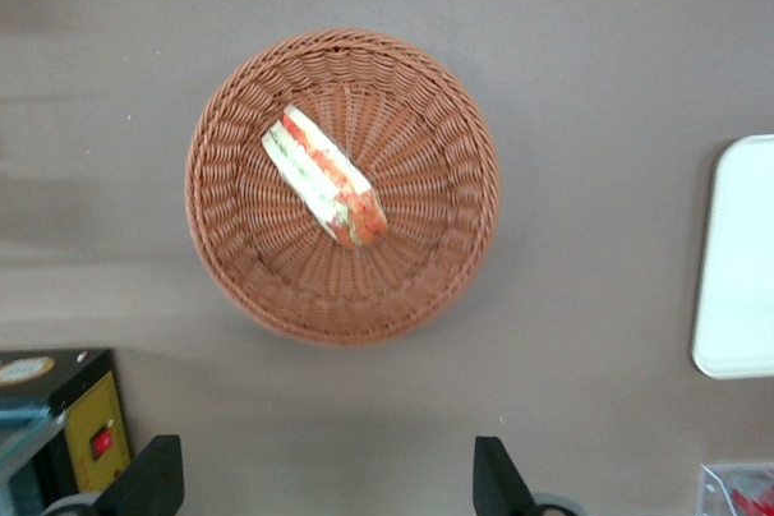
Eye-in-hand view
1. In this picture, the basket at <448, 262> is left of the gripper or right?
Should be right.
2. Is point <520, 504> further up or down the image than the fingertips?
Point <520, 504> is further down in the image.
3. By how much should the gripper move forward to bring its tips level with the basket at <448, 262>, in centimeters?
Approx. 34.3 cm.
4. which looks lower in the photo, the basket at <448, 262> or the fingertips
The fingertips are lower in the photo.
